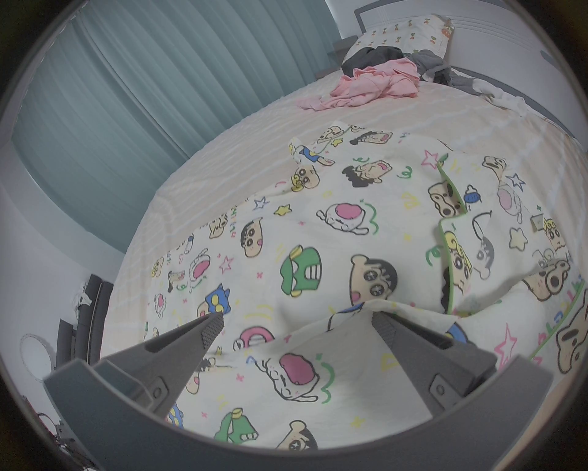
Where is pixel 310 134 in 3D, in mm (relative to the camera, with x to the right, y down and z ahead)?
(37, -219, 307)

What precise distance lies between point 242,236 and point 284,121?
450mm

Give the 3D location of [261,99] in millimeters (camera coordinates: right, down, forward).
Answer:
(-259, -1094, 1017)

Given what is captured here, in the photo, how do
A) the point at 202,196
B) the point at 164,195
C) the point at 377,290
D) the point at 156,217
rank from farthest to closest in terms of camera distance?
the point at 164,195 → the point at 156,217 → the point at 202,196 → the point at 377,290

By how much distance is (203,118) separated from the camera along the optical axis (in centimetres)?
96.9

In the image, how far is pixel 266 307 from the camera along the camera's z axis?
0.475ft

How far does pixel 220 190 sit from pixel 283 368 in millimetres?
364

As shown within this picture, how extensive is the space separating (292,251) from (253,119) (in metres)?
0.855

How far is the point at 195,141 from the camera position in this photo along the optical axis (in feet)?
3.504

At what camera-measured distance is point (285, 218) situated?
186 millimetres

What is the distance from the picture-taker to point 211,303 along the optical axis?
0.174 meters

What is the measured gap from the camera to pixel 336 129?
257 millimetres

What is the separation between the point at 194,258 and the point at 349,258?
22.6 centimetres

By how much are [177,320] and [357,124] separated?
1.497ft

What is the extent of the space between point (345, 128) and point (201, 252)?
327mm

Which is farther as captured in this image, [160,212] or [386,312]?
[160,212]

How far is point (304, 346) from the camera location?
95 mm

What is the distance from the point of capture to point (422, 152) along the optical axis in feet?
0.439

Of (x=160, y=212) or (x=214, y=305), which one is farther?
(x=160, y=212)

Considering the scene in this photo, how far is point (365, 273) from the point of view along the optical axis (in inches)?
4.77

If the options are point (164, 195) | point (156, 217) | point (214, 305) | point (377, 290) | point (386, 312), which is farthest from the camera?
point (164, 195)

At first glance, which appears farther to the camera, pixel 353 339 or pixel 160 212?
pixel 160 212

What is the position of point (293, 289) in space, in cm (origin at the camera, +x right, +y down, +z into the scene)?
(0.0, 4.8, 13.8)
